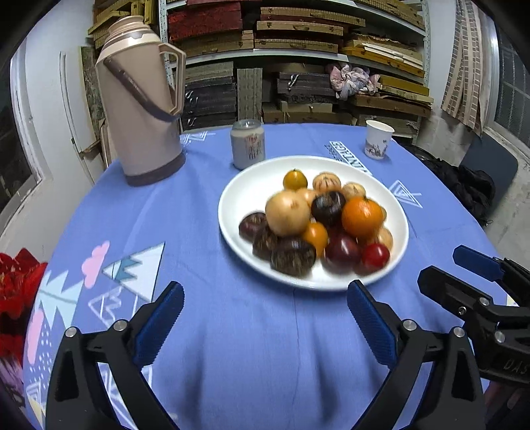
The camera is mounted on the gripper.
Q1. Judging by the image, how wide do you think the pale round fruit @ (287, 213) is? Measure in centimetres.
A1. 4.3 centimetres

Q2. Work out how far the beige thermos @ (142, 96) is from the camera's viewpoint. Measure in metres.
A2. 0.254 metres

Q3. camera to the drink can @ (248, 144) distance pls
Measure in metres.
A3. 0.347 metres

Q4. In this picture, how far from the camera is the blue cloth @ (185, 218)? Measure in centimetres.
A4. 29.2 centimetres

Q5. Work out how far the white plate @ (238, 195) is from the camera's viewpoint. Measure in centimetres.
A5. 29.2 centimetres

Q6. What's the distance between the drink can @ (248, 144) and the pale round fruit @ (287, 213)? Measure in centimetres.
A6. 21.7 centimetres

